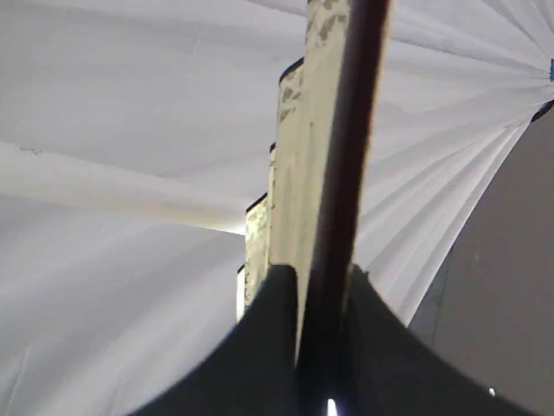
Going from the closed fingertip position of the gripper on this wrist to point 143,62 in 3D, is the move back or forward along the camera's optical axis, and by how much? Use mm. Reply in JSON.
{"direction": "forward", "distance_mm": 856}

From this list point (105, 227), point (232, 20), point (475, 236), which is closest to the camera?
point (232, 20)

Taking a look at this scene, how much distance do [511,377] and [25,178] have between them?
10.679ft

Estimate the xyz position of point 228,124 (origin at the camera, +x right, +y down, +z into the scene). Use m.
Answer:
(-0.099, -0.172, 1.070)

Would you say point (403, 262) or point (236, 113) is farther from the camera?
point (403, 262)

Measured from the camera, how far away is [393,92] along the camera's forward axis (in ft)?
3.60

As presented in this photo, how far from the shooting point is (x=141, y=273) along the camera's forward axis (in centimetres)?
122.5

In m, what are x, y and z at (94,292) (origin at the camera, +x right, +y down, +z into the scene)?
(-0.410, 0.187, 1.213)

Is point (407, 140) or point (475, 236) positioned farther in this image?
point (475, 236)

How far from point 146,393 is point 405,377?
1.37m

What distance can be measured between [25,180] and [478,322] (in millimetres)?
3156

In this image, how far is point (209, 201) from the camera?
0.33 metres

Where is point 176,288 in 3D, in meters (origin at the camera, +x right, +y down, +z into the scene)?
(-0.237, 0.188, 1.259)

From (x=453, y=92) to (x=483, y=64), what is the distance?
0.09 metres

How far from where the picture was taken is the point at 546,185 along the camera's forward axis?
7.749 feet

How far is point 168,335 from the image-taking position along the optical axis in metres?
1.29

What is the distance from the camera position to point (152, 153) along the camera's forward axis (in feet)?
3.44

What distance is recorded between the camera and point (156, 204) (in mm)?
322

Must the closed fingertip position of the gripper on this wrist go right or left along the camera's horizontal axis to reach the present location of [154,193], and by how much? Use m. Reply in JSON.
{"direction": "left", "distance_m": 0.083}

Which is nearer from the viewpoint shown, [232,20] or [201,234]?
[232,20]

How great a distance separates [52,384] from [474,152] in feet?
3.69

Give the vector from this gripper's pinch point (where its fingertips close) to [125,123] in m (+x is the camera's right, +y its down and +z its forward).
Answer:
(-0.299, -0.184, 0.889)

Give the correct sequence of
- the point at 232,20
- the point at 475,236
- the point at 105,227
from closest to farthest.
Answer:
the point at 232,20
the point at 105,227
the point at 475,236

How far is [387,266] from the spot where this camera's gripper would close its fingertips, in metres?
1.19

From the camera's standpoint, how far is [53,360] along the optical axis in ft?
4.07

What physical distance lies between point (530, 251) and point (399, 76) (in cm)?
184.5

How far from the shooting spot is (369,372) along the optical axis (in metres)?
0.07
